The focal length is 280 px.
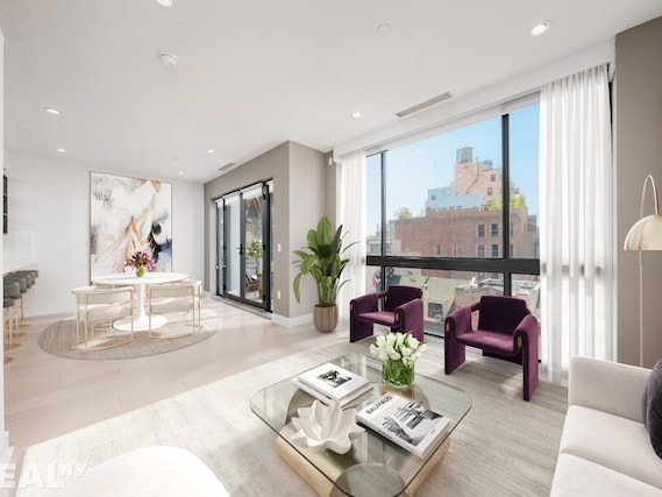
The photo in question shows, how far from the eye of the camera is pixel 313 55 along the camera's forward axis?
2.49 metres

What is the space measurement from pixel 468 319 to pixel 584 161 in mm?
1797

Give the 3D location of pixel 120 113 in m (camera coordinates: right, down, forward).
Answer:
(-2.65, -1.70, 3.59)

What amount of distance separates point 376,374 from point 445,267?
194cm

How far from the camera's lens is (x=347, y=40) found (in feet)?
7.54

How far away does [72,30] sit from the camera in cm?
221

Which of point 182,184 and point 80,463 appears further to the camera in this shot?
point 182,184

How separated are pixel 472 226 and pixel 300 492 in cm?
305

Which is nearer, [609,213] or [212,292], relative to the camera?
[609,213]

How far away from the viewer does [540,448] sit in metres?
1.76

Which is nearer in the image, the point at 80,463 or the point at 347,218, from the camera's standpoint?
the point at 80,463

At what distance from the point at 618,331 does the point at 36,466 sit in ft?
13.6

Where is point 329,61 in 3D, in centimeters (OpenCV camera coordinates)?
(-1, -171, 256)

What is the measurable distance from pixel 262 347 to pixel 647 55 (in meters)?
4.59

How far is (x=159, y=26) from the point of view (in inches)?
85.6

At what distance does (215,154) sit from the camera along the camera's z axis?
5205 mm

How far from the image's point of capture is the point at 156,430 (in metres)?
2.02

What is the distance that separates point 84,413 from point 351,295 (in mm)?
3277

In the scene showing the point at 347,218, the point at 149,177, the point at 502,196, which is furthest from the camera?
the point at 149,177

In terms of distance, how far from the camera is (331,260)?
170 inches

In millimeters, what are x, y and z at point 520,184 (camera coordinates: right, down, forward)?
(2050, -693, 2993)

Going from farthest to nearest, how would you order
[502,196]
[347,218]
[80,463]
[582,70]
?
[347,218] > [502,196] > [582,70] > [80,463]

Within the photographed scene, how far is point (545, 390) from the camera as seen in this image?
2481 millimetres
